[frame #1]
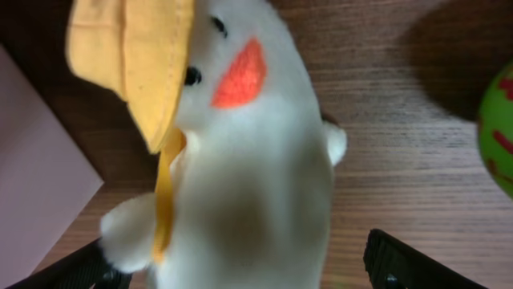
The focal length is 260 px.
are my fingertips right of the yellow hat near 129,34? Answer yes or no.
yes
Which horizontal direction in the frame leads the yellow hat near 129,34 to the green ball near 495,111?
right
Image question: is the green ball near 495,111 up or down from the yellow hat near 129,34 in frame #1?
down
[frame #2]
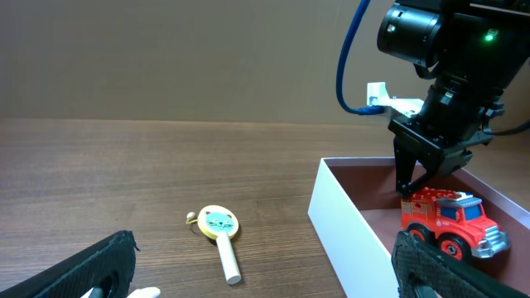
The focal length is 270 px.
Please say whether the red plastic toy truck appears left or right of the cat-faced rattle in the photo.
right
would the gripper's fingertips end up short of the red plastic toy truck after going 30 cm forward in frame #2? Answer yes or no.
no
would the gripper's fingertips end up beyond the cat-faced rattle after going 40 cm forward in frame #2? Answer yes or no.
yes
